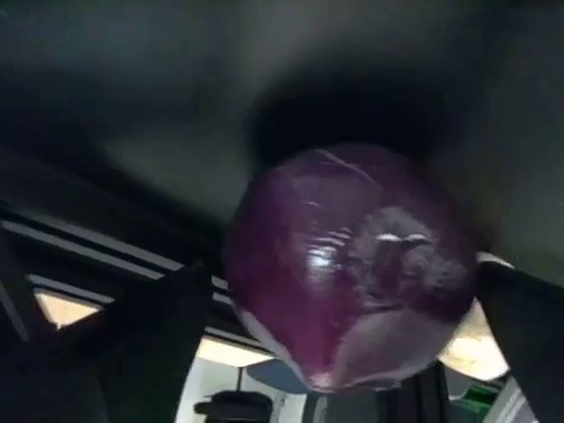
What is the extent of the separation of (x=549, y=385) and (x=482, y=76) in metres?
0.068

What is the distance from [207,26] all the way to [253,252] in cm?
4.9

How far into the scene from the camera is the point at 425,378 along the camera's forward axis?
193mm

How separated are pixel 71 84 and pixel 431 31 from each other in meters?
0.083

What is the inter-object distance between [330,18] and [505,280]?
7.2cm

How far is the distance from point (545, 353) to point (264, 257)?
0.208 ft

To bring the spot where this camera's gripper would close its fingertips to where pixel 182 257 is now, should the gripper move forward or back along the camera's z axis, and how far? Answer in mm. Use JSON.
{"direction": "forward", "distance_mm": 43}

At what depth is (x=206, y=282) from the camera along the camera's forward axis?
10.2 cm

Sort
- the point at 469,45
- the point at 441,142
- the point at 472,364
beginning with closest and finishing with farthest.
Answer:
1. the point at 469,45
2. the point at 441,142
3. the point at 472,364

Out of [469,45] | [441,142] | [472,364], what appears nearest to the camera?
[469,45]

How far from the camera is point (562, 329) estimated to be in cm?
7.0

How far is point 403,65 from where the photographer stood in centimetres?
8.1

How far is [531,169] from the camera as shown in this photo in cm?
10.4

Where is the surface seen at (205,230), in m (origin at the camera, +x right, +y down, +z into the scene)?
(-0.029, 0.007, 0.147)

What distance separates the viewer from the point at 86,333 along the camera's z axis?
0.068 meters

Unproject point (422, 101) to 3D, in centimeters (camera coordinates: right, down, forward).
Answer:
(3.3, -2.6, 8.8)

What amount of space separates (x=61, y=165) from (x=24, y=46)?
4.2cm

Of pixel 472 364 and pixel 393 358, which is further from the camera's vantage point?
pixel 472 364

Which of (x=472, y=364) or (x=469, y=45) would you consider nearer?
(x=469, y=45)

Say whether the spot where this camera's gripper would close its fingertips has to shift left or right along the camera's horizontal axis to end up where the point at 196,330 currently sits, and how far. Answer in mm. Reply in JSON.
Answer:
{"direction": "left", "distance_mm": 41}

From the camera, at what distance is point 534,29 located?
0.233 feet

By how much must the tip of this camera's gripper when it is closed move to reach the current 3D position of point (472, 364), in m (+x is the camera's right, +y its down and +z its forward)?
(0.048, 0.034, 0.020)

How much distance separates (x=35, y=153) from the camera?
0.385 feet

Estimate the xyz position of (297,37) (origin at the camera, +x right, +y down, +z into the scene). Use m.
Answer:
(0.003, -0.036, 0.078)

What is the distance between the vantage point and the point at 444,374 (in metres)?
0.197

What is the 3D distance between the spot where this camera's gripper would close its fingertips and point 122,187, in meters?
0.079
